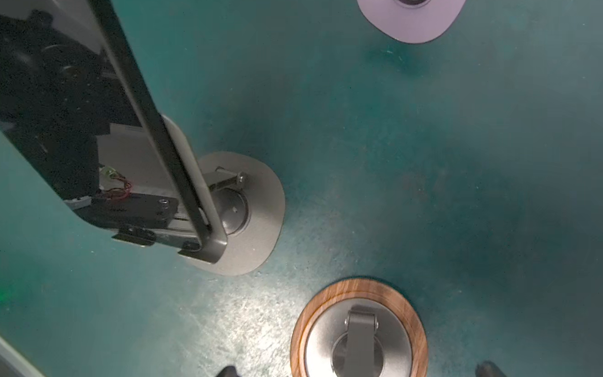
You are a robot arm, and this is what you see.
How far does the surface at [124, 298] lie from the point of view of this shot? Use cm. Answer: 23.9 centimeters
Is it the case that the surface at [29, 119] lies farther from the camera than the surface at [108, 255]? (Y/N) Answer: N
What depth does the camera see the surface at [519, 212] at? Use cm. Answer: 20.4 centimeters
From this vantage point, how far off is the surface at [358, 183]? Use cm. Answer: 22.6 centimeters
